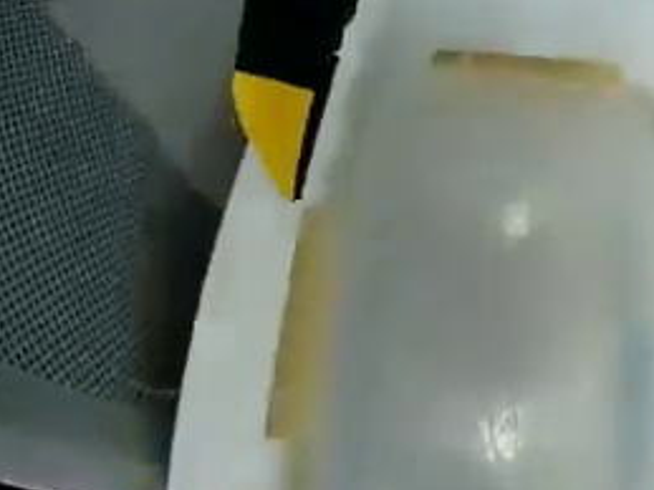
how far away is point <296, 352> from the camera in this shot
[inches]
Roughly 8.1 in.
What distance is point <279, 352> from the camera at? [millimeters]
The depth is 207 mm.
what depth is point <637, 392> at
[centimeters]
Estimated at 16.5 cm.
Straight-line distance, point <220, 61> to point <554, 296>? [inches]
Just about 9.1 in.
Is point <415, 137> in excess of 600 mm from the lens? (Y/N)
N.
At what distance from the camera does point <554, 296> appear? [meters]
About 0.189 m.
